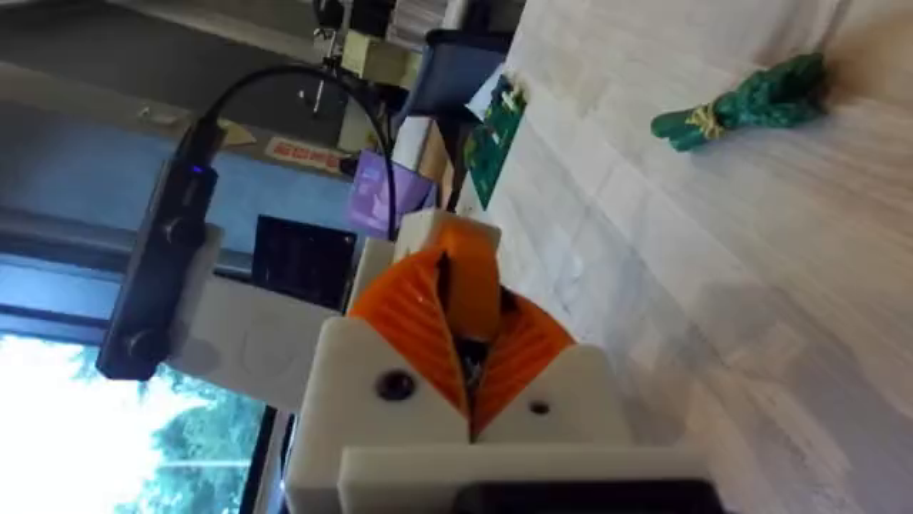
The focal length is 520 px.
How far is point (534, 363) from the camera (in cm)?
15.9
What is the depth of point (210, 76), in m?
5.483
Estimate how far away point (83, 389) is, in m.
3.557
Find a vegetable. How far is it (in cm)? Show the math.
Position in the image: (742, 104)
Opposite edges: (666, 139), (824, 81)
Size in pixels = sqrt((824 - 666)**2 + (139 - 81)**2) = 168 px
Actual size ~ 8.9 cm
Distance from the camera = focal length * actual size / size in pixels = 520 * 8.9 / 168 = 27.5 cm
